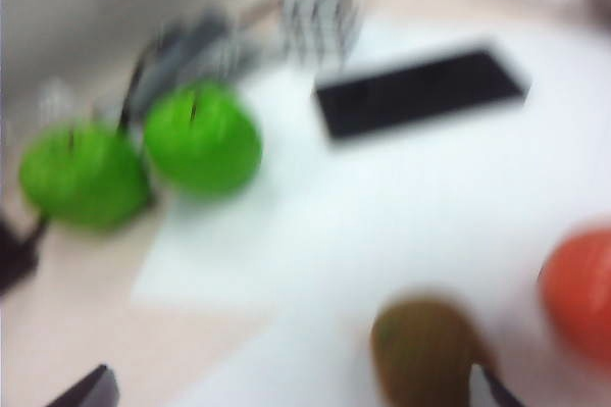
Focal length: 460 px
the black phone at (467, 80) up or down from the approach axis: down
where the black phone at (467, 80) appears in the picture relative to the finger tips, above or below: above
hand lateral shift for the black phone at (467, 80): right by 11.7 cm
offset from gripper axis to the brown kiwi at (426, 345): right by 5.0 cm and down by 8.5 cm
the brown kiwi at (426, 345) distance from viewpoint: 21.1 cm
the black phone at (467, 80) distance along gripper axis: 31.9 cm
